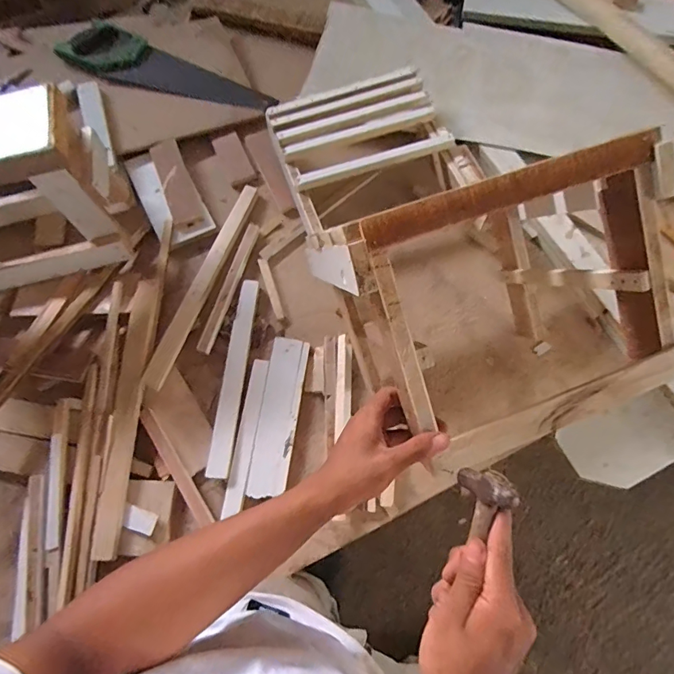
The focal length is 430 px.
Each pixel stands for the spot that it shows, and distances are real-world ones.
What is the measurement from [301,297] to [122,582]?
48.8 centimetres

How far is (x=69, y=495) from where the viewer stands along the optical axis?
0.620 meters

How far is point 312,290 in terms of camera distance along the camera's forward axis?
2.478 ft

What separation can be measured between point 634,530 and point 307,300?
4.133 ft

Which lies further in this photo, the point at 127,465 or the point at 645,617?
the point at 645,617

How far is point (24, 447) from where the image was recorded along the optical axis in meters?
0.647

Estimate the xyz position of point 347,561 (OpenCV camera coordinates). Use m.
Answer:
(0.029, 0.639, 1.233)

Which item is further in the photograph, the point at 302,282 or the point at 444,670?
the point at 302,282

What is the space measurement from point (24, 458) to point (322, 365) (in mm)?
465

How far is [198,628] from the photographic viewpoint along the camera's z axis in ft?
1.220

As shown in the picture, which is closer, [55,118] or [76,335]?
[55,118]

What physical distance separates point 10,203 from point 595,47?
3.947 feet

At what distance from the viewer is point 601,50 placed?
933 mm

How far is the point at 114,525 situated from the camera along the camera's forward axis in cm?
61.1

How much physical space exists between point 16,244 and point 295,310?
0.535m

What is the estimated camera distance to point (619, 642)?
46.97 inches

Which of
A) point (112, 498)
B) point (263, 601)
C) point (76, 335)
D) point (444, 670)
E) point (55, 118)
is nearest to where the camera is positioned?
point (444, 670)

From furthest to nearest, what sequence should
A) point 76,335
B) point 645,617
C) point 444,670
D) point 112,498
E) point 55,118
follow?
1. point 645,617
2. point 76,335
3. point 112,498
4. point 55,118
5. point 444,670

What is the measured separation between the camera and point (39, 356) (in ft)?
2.204

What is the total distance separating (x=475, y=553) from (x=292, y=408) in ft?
1.193

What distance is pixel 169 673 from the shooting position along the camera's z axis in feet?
1.142

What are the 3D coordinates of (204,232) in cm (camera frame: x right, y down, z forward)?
(-23.8, -18.8, 77.6)

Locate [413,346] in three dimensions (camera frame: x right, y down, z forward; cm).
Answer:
(7.2, 0.9, 40.8)
